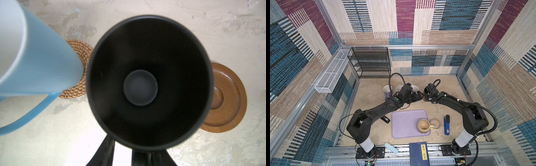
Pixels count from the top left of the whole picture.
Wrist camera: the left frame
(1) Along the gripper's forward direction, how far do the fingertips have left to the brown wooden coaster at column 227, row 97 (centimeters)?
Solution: around 6.7 centimetres
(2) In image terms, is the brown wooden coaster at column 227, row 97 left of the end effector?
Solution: no
